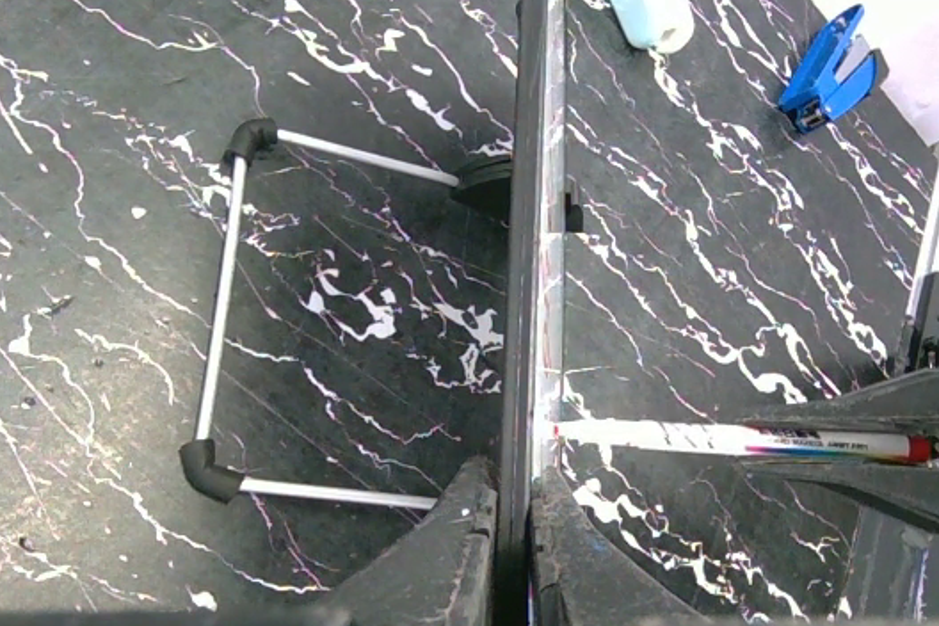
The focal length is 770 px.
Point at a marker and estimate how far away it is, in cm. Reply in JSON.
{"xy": [712, 440], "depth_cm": 26.6}
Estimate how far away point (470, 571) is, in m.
0.089
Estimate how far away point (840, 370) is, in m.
0.524
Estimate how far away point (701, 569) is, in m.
0.400
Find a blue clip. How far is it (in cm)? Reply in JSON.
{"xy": [843, 68], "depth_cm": 59.8}
